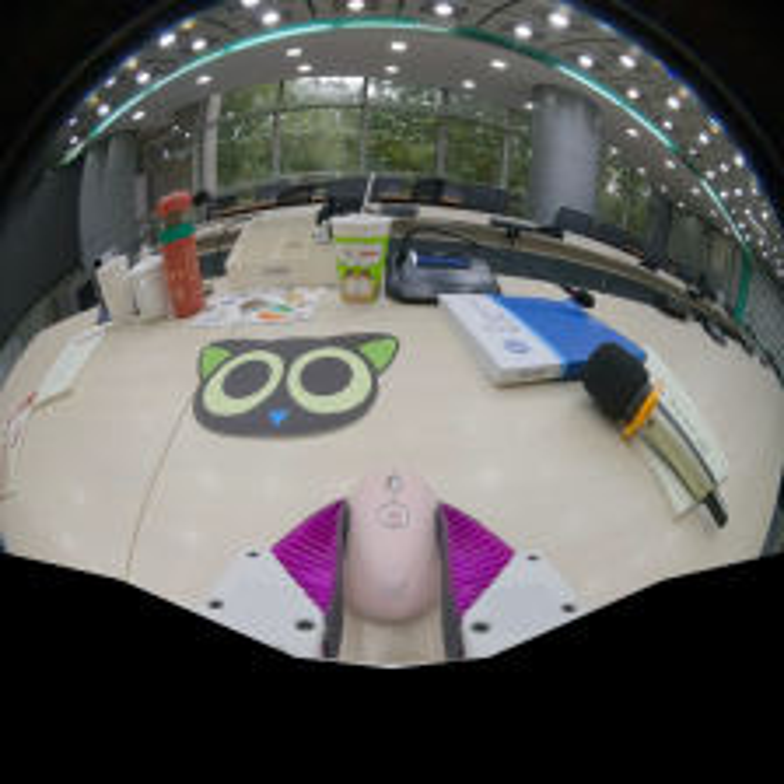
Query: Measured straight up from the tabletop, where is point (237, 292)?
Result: 0.000 m
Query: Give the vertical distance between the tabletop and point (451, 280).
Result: 0.031 m
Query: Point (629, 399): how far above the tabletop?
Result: 0.047 m
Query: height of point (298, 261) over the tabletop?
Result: 0.047 m
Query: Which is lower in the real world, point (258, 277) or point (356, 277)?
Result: point (258, 277)
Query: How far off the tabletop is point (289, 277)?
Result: 0.020 m
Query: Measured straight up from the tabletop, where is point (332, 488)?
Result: 0.000 m
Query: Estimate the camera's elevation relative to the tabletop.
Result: 0.193 m
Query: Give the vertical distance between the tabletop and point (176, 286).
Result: 0.061 m
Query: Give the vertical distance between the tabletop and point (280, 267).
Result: 0.038 m
